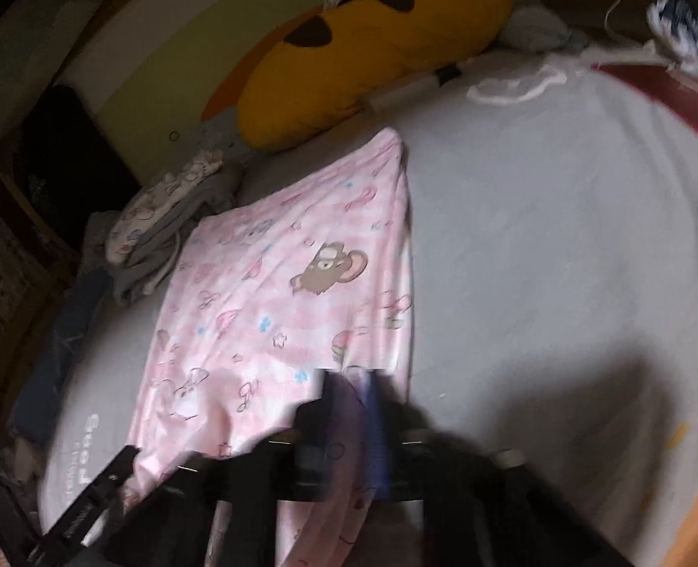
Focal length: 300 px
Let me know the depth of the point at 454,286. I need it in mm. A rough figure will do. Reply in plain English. From where the picture was taken, the point at 454,286 is about 134 mm away.
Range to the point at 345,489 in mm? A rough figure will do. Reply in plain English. Relative to the camera, the point at 345,489 sits at a depth of 88 mm.
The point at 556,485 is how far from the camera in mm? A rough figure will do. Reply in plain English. The z-distance from the camera to the point at 556,485 is 62 mm.
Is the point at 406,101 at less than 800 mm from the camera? yes
